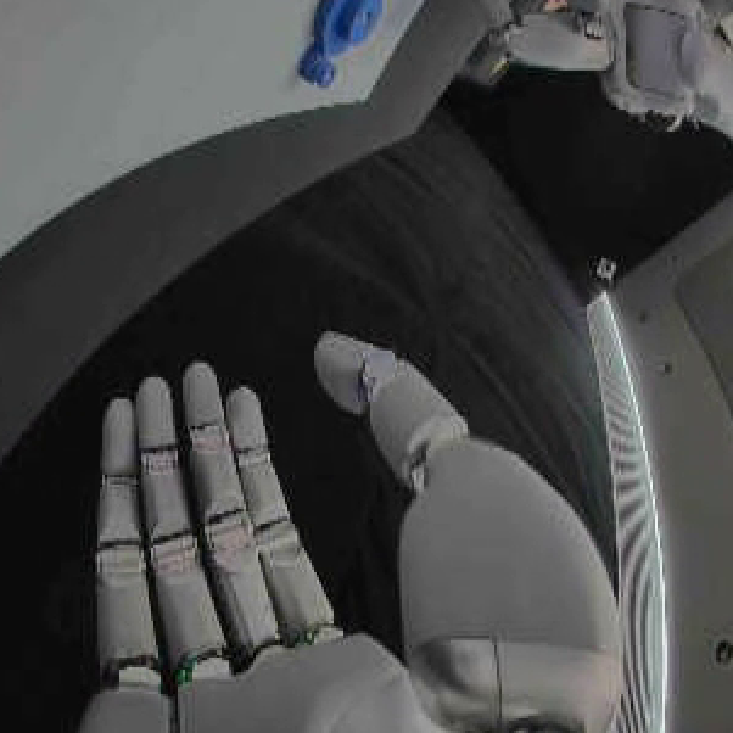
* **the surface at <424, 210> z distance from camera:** 135.5 cm
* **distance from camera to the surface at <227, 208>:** 26.5 cm
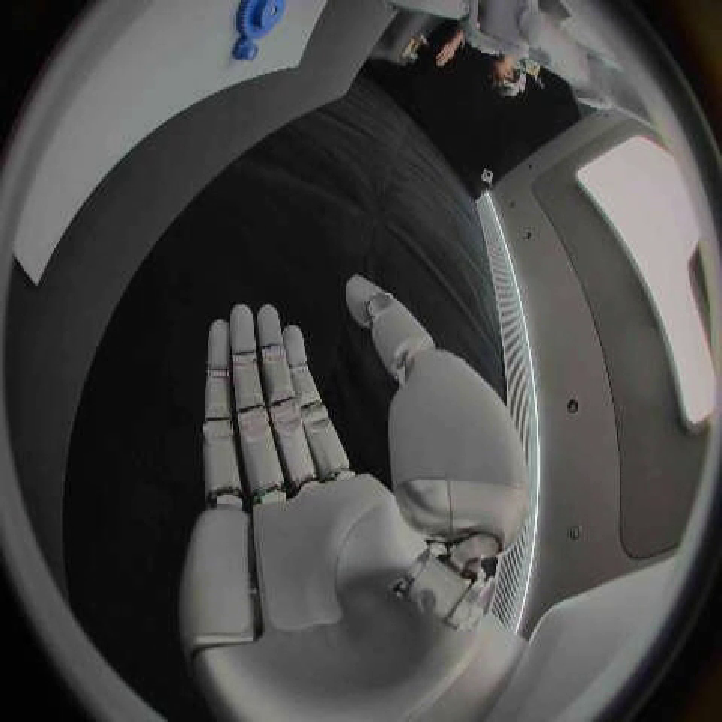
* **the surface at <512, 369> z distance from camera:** 144.0 cm
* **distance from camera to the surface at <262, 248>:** 57.3 cm
